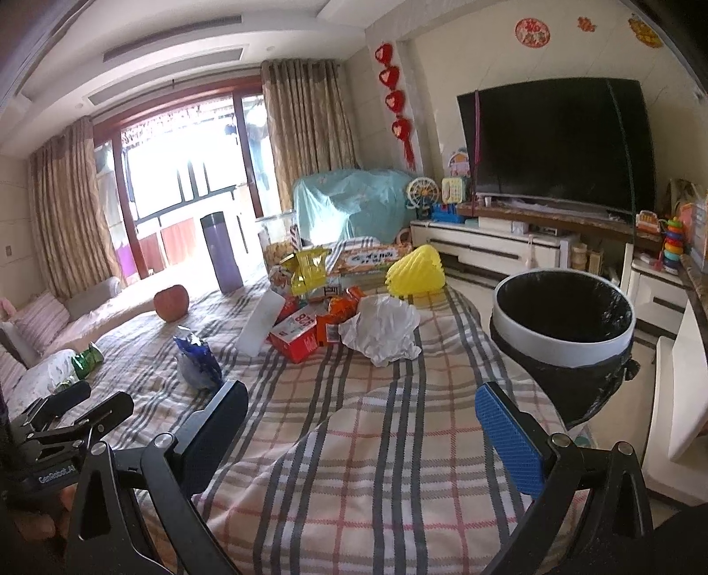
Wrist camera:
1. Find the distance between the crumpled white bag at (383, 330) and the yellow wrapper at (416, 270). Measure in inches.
approx. 5.0 in
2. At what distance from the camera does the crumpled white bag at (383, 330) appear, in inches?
approx. 10.3 in
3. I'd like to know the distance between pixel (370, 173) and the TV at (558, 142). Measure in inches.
approx. 62.7 in
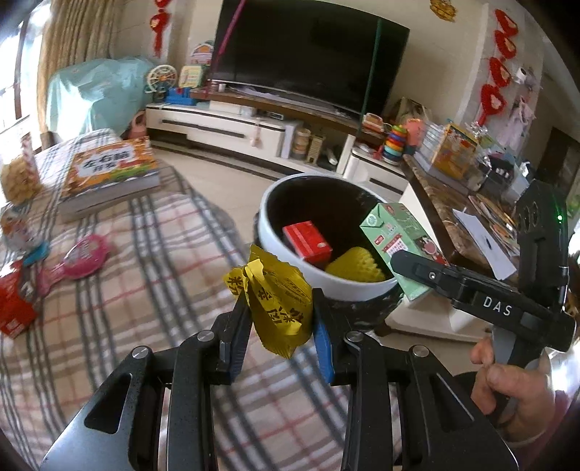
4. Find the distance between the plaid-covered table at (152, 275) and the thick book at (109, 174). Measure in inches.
approx. 7.7 in
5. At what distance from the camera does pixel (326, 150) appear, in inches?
approx. 55.7 in
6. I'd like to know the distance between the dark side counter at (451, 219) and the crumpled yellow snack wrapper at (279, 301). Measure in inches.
approx. 24.6 in
